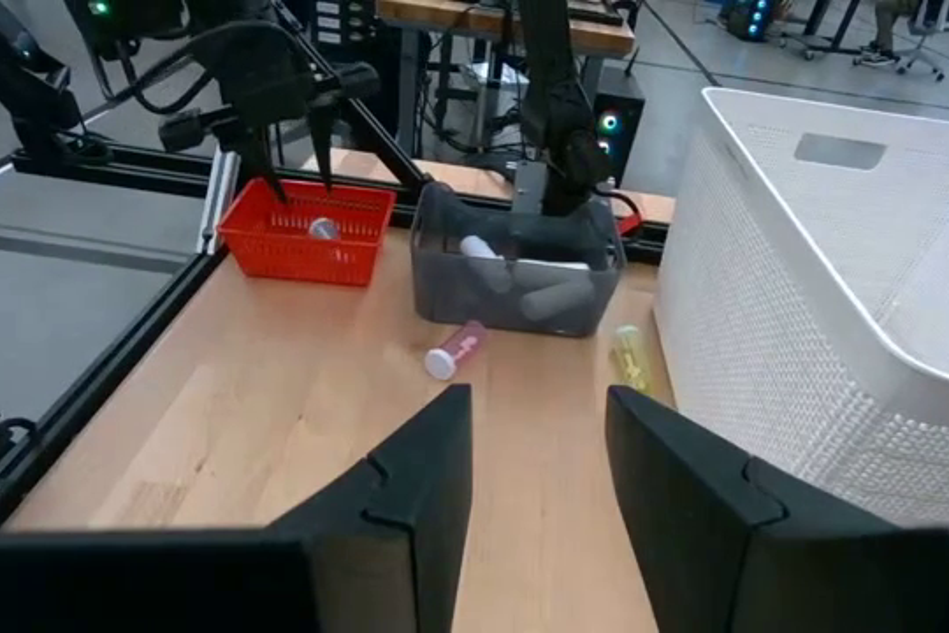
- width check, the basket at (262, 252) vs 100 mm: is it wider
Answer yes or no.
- Yes.
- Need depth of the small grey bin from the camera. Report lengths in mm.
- 500 mm.
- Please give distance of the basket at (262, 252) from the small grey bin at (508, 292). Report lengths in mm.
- 228 mm.
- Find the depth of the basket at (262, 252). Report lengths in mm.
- 521 mm.
